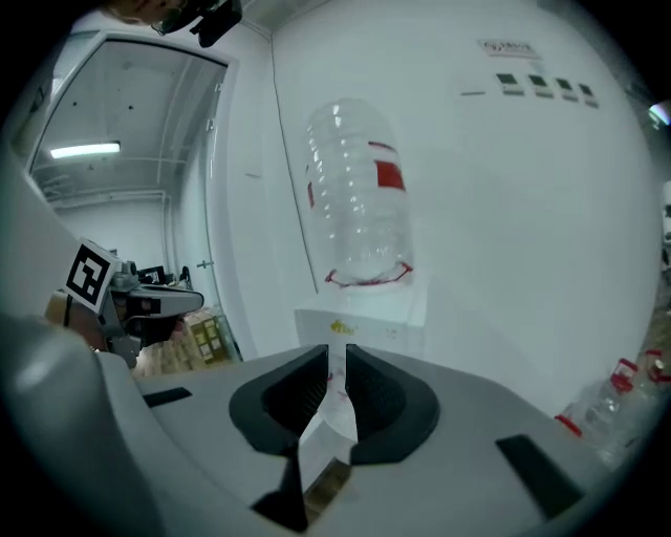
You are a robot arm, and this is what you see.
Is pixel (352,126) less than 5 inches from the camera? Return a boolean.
false
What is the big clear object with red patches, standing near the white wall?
A large plastic bottle
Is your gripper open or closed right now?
Closed, or nearly so, around a white object
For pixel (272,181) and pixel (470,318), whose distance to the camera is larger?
pixel (272,181)
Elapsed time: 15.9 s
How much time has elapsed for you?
15.9 s
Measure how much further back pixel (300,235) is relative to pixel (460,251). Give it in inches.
12.0 inches
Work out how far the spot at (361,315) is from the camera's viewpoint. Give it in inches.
11.0 inches
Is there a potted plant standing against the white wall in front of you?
No
